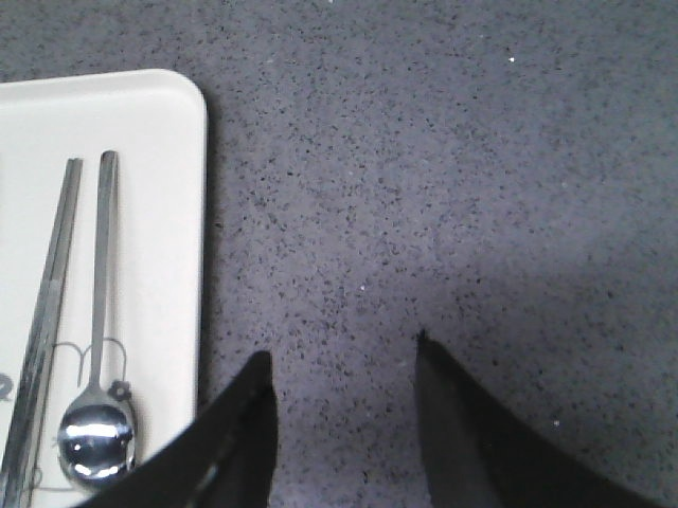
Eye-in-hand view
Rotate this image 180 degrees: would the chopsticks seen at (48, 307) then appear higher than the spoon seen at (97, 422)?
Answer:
no
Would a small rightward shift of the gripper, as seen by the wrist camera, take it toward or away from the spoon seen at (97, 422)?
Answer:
away from
